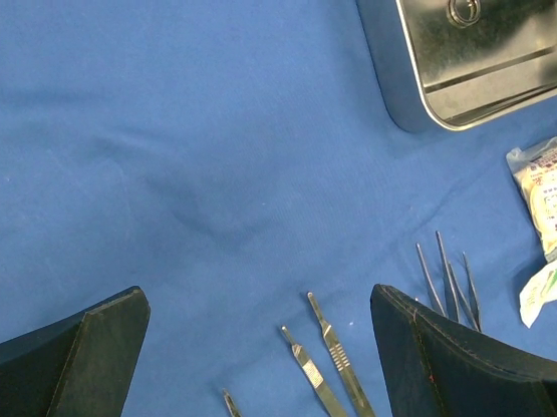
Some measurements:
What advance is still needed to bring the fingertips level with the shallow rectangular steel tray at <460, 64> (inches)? 8.6 inches.
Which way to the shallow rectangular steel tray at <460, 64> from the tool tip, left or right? Right.
